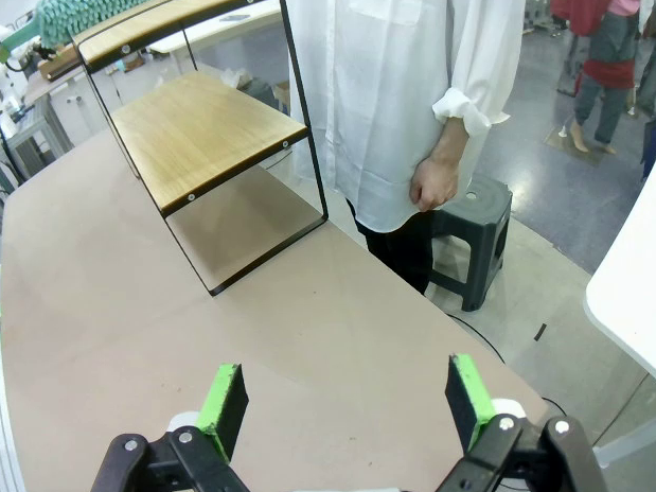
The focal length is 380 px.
**what is distance of the white coat at (404, 91) to the camera
Use a full sentence.**
The camera sees the white coat at (404, 91) at a depth of 0.553 m.

**What's the distance to the shelf at (201, 132) from the camera position? Use a full sentence.**
Along the camera's viewing axis, the shelf at (201, 132) is 0.493 m out.

**In this image, is the spot at (441, 13) over 0.2 m away from the camera?**
Yep.

